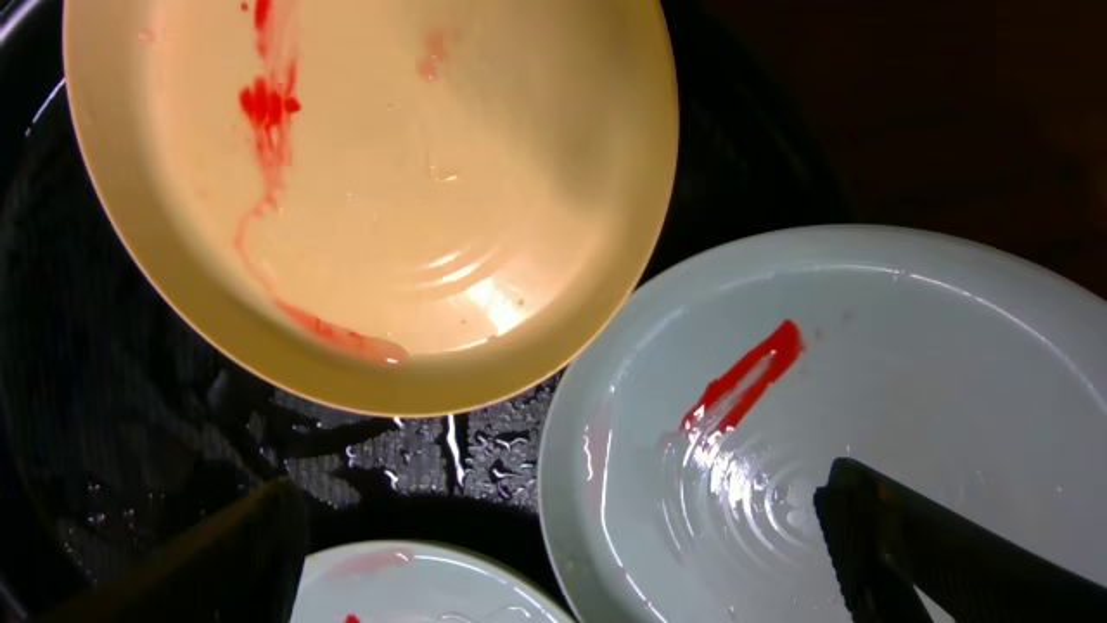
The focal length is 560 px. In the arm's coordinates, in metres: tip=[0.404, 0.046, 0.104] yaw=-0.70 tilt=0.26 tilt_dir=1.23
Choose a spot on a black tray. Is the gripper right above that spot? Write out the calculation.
Black tray: pixel (147, 431)
Where the gripper would land: (574, 365)
Offset right in the image ≈ -0.179 m
Offset up in the image ≈ -0.042 m
Image right, in the arm's axes = (cos(yaw), sin(yaw)) = (cos(-0.70), sin(-0.70)) = (0.765, -0.644)
Image up, in the arm's axes = (-sin(yaw), cos(yaw)) = (0.644, 0.765)
Move = offset right * image right + offset up * image up = -0.179 * (0.765, -0.644) + (-0.042) * (0.644, 0.765) = (-0.164, 0.083) m
Target = tip + move = (0.404, 0.046) + (-0.164, 0.083) = (0.240, 0.129) m
Length of the move = sqrt((-0.164)^2 + 0.083^2) = 0.184 m
Lined up (within 0.02 m)? 0.184 >= 0.02, so no
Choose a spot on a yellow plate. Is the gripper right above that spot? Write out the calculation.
Yellow plate: pixel (383, 165)
Where the gripper would land: (574, 365)
Offset right in the image ≈ -0.065 m
Offset up in the image ≈ 0.064 m
Image right, in the arm's axes = (cos(yaw), sin(yaw)) = (cos(-0.70), sin(-0.70)) = (0.765, -0.644)
Image up, in the arm's axes = (-sin(yaw), cos(yaw)) = (0.644, 0.765)
Move = offset right * image right + offset up * image up = -0.065 * (0.765, -0.644) + 0.064 * (0.644, 0.765) = (-0.009, 0.091) m
Target = tip + move = (0.404, 0.046) + (-0.009, 0.091) = (0.395, 0.137) m
Length of the move = sqrt((-0.009)^2 + 0.091^2) = 0.091 m
Lined up (within 0.02 m)? 0.091 >= 0.02, so no
